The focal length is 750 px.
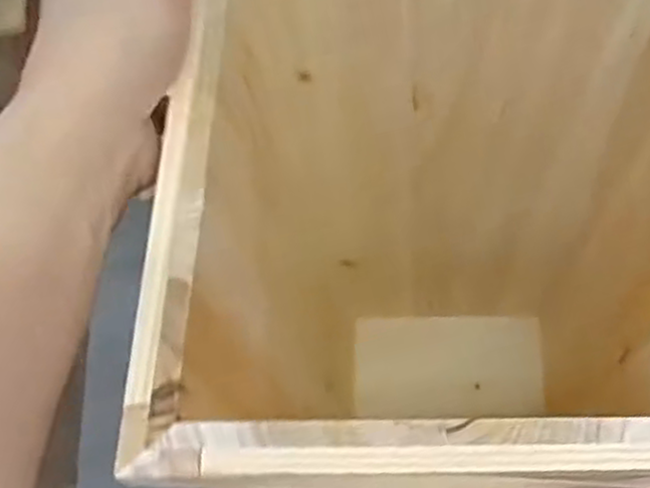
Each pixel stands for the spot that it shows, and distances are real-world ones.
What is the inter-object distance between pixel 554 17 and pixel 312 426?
24.7cm

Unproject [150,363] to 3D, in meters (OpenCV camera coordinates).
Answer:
(-0.059, 0.042, 0.277)

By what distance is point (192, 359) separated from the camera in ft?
0.928

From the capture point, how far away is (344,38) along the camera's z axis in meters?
0.410

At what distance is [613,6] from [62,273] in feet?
0.928

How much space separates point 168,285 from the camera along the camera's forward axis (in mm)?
288

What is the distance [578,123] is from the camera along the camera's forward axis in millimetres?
442

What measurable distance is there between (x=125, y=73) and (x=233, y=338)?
113 mm

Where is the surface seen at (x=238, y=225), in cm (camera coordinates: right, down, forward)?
(-3.6, -0.7, 34.7)

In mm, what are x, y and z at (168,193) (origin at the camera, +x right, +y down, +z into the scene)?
(-58, -19, 307)

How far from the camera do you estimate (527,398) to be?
0.645 m

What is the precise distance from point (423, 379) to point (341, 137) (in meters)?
0.303

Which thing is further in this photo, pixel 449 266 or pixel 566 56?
pixel 449 266

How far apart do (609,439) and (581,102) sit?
24.3cm

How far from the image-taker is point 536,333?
68.2 centimetres

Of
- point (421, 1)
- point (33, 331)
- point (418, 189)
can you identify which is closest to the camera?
point (33, 331)

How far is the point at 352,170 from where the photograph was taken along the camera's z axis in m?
0.487

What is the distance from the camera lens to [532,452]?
24.5 centimetres

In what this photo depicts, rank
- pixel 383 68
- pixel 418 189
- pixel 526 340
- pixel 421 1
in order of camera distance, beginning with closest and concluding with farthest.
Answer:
pixel 421 1
pixel 383 68
pixel 418 189
pixel 526 340

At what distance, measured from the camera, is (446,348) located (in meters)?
0.703

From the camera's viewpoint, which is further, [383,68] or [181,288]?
[383,68]

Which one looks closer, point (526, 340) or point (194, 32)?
point (194, 32)

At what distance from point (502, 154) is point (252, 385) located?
22.7 centimetres
